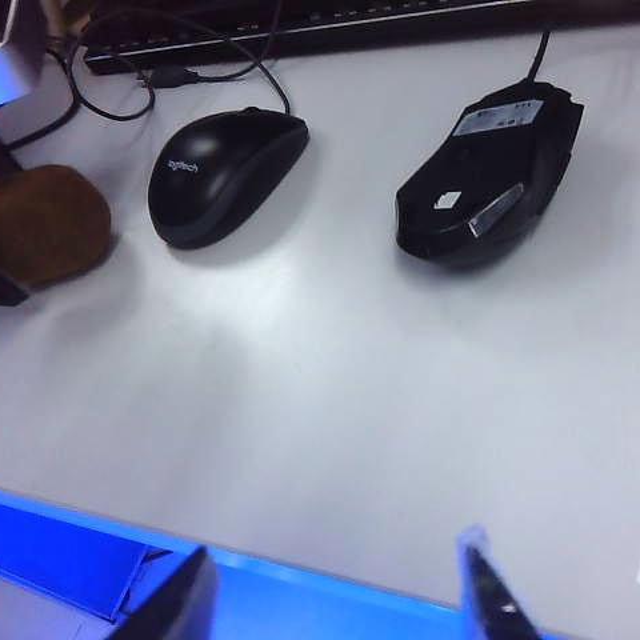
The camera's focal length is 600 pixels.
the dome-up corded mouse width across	5.9 cm
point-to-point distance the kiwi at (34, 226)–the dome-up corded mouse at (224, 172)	9.8 cm
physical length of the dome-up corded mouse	9.9 cm
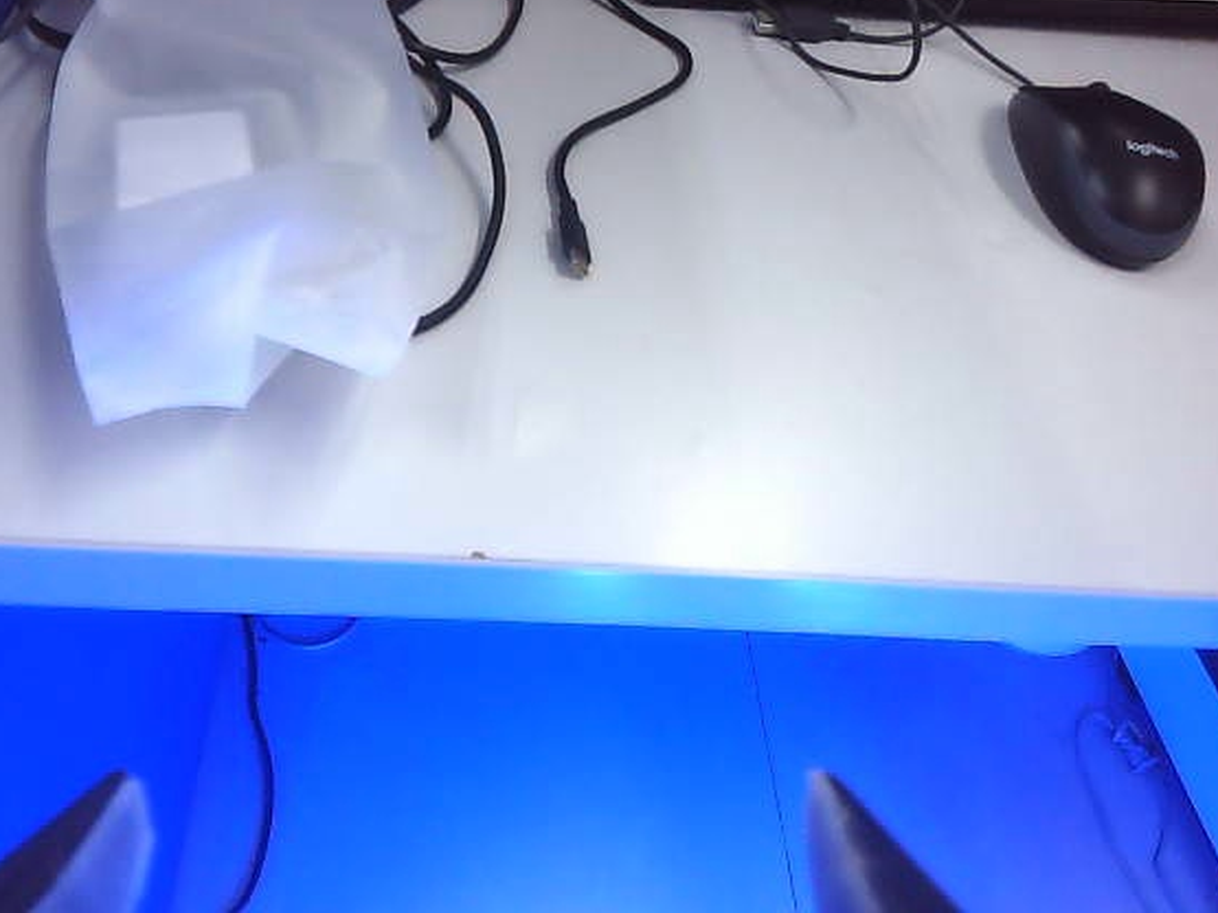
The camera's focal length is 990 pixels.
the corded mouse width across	6.0 cm
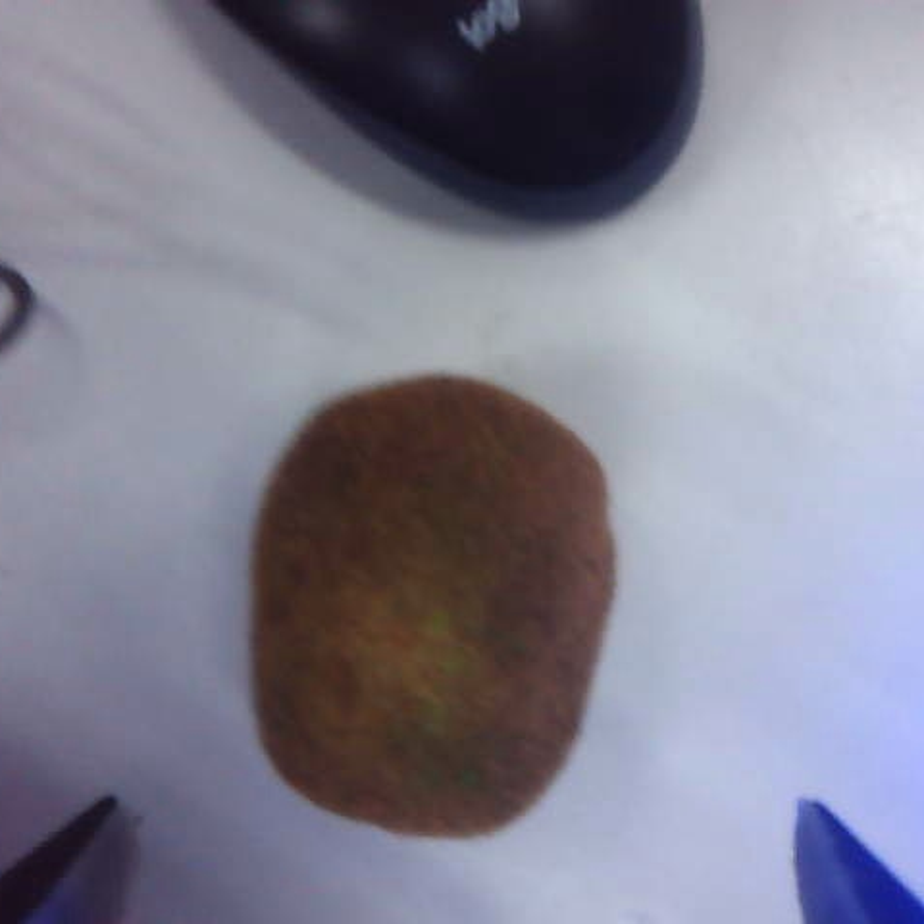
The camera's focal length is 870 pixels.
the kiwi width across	5.2 cm
